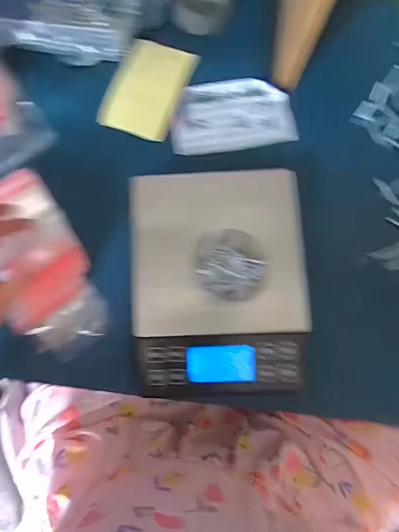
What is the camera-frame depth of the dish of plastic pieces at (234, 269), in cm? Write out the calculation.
Opposite edges: (231, 229), (231, 301)
Real size across the line of sight ≈ 6.7 cm
Apparent size = 301 - 229 = 72 px
Focal length ≈ 340 px
Depth = focal length × real size / apparent size = 340 × 6.7 / 72 = 31.6 cm
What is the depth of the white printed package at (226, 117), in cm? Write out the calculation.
Opposite edges: (170, 129), (293, 113)
Real size across the line of sight ≈ 14.0 cm
Apparent size = √((293 - 170)² + (129 - 113)²) = 124 px
Depth = focal length × real size / apparent size = 340 × 14.0 / 124 = 38.4 cm
